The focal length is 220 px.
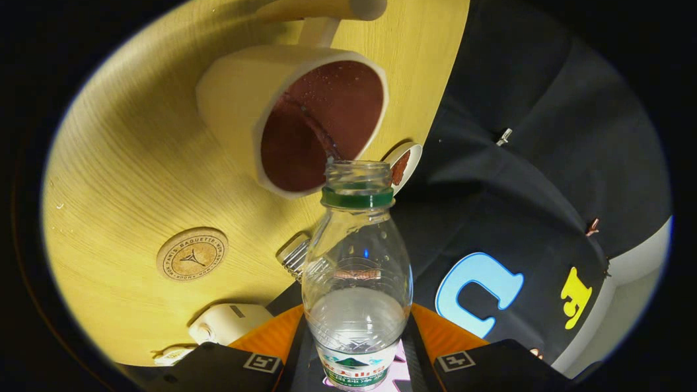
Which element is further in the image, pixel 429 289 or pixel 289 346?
pixel 429 289

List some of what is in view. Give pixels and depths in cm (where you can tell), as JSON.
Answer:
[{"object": "light wooden worktop", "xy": [129, 167]}, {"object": "round wooden coaster", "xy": [192, 254], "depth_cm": 18.5}, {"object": "cup", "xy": [248, 91]}, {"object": "clear plastic bottle", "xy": [357, 279]}]

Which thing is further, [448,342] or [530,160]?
[530,160]

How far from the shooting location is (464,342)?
68 mm

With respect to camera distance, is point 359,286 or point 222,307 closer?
point 359,286

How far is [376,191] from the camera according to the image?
0.295ft

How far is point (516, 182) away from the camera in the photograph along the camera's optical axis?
761 millimetres

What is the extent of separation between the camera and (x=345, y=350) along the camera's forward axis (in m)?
0.087

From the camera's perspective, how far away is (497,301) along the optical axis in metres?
0.509

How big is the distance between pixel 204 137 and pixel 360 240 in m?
0.144

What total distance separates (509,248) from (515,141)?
21.86 inches

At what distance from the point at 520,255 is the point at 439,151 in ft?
1.955

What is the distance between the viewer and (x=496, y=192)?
0.750m

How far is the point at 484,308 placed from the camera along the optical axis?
1.648 ft

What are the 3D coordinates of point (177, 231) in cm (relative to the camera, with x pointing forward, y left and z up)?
(15.4, 16.2, -3.2)

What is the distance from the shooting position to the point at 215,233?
0.203 meters

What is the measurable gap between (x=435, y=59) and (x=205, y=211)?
0.507 m

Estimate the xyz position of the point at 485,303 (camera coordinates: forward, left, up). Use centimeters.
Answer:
(51.1, -44.1, -38.8)
